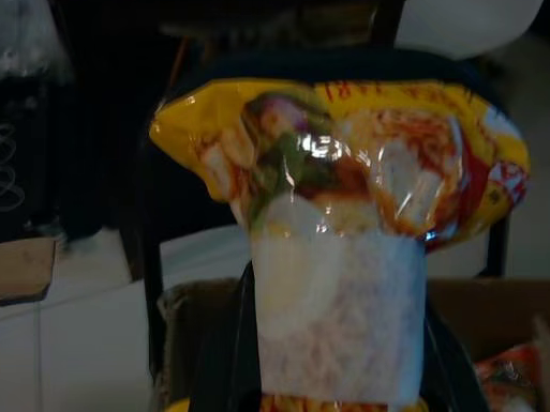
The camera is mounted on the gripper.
Give the 3D distance separating the spot at (183, 140) and the yellow snack packet @ (344, 164).

3.4 cm

How long would a straight line from the spot at (48, 261) to the spot at (482, 166) be?

22.5 cm

How far does the spot at (290, 409) sit from the spot at (301, 281)?

1.8 cm

So how far away from us is the yellow snack packet @ (344, 164) in this picture?

6.7 cm

Give the depth of the spot at (290, 409) relative to the camera.

6.4 cm

how much behind the spot at (183, 140) is the spot at (48, 261)

15.0 cm

What's the length of the vector from the spot at (187, 107) to the spot at (401, 329)?

5.6 cm

Which object lies further away from the lens, the spot at (187, 107) or the spot at (401, 329)?

The spot at (187, 107)

